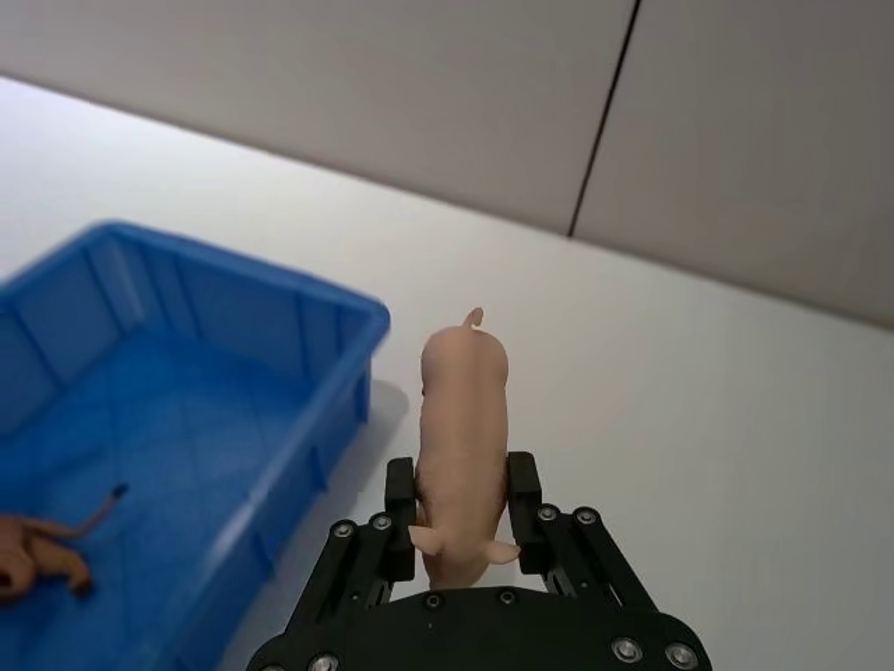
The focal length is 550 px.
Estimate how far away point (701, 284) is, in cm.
43.0
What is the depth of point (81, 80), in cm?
55.0
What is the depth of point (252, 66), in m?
0.486
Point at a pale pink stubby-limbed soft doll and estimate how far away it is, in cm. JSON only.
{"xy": [461, 406], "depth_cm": 16.9}
